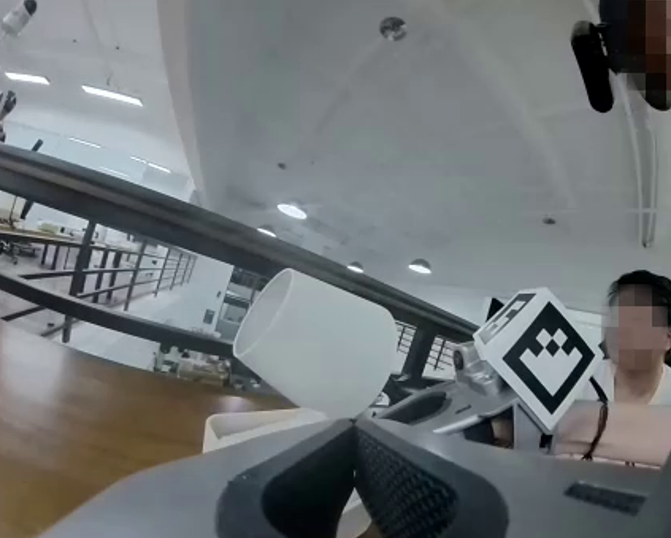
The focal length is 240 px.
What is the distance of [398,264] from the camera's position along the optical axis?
6.020 metres

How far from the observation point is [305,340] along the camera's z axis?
280 mm

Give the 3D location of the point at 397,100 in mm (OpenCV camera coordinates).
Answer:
(642, -1886, 2380)

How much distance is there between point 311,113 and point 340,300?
3.284 metres

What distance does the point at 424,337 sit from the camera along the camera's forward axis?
25.03 inches

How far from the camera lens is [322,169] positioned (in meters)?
3.836

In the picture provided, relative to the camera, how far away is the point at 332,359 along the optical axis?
11.25 inches

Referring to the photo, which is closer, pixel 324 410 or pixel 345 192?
pixel 324 410

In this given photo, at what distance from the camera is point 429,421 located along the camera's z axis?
0.146 m

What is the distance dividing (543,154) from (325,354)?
334.1cm

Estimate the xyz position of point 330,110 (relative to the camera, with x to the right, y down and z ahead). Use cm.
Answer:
(-8.5, -197.6, 277.0)

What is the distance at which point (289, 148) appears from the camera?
3591 millimetres

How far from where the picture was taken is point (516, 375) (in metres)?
0.119

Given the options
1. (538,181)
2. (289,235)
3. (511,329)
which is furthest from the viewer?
(289,235)

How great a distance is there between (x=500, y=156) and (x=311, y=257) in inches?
123.06

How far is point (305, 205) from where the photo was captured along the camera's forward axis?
196.69 inches

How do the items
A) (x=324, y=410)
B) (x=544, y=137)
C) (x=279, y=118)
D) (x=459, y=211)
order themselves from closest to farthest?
(x=324, y=410) < (x=544, y=137) < (x=279, y=118) < (x=459, y=211)

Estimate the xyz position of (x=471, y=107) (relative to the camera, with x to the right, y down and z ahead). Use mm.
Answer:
(1377, -1757, 2099)

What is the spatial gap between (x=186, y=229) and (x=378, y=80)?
276.0 cm

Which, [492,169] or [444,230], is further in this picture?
[444,230]

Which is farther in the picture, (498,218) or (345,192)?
(345,192)

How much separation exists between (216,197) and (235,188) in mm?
449

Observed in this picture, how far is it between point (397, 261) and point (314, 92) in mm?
4231
